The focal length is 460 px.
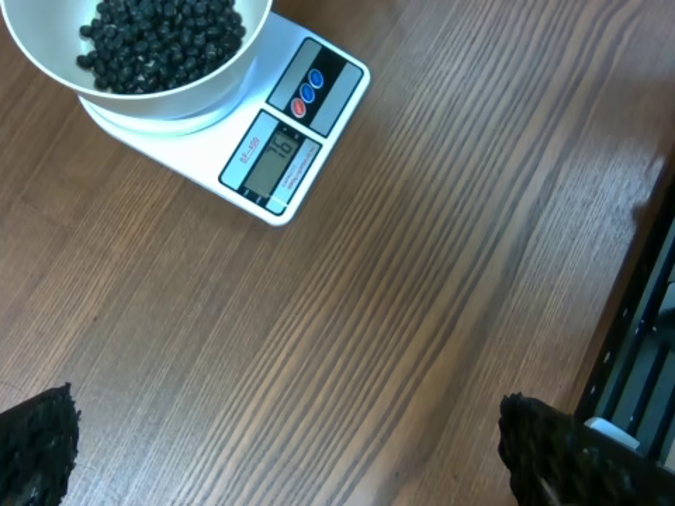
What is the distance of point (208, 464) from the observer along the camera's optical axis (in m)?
0.317

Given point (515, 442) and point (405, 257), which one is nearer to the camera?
point (515, 442)

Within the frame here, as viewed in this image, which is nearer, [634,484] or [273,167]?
[634,484]

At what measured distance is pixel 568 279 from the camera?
376 mm

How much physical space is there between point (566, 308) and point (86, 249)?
0.374 meters

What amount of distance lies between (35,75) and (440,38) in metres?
0.340

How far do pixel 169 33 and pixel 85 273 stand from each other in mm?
188

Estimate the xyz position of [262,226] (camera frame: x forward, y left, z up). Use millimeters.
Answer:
(351, 59, 20)

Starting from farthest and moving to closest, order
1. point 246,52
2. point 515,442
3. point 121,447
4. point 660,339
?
point 660,339
point 121,447
point 246,52
point 515,442

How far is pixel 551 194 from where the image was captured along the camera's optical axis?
38.7cm

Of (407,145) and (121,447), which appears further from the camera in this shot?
(407,145)

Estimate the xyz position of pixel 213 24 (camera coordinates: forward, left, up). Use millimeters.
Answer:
(330, 92, 169)

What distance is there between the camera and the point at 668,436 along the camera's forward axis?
13.62 inches

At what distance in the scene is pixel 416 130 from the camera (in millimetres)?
382

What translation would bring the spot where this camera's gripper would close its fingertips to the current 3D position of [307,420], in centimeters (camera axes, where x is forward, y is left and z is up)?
(23.7, 1.4, -8.9)

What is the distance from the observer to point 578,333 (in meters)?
0.369

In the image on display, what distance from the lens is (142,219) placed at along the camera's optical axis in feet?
1.118

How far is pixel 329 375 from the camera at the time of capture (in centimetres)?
33.9

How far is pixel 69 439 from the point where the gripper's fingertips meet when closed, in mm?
46

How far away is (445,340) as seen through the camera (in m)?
0.355

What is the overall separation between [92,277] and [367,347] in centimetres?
21.4

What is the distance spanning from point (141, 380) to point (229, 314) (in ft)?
0.261

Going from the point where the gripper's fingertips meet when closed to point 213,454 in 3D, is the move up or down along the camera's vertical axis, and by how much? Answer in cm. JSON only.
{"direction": "down", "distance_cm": 11.0}

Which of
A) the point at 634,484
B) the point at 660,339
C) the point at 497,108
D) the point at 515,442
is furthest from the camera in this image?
the point at 497,108

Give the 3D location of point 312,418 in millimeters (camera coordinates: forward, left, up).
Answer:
(332, 19, -121)

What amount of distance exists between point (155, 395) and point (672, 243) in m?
0.408

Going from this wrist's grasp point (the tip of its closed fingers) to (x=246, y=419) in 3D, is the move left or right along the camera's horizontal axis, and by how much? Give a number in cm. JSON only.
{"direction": "left", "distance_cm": 5.7}
